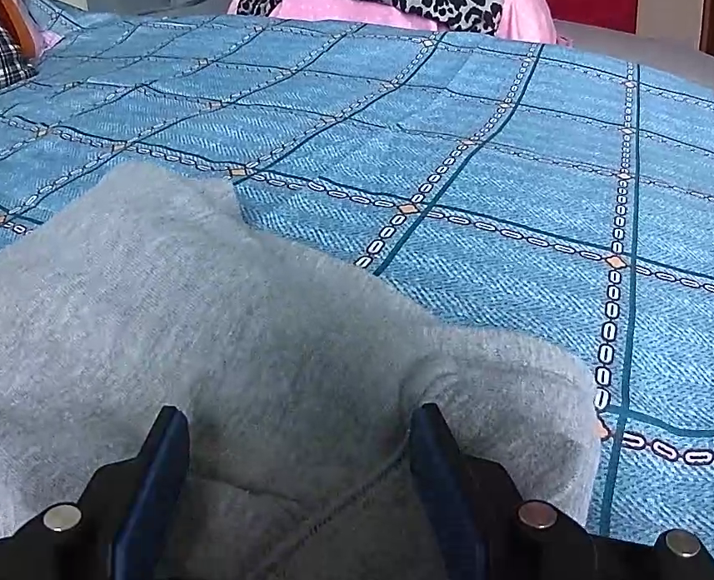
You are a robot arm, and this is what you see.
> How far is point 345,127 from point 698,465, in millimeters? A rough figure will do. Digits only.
360
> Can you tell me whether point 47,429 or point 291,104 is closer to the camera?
point 47,429
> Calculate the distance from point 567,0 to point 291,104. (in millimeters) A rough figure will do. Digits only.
3086
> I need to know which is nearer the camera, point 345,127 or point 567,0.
point 345,127
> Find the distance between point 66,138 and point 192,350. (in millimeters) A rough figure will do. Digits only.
392
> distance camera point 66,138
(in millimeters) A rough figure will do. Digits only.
409
